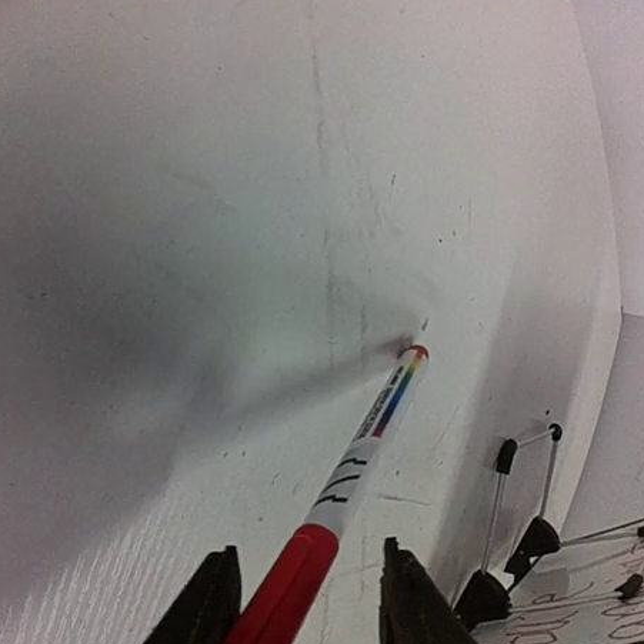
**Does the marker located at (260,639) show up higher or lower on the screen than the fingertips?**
The marker located at (260,639) is lower in the picture.

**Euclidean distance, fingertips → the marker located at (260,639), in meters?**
Estimated at 0.024 meters.

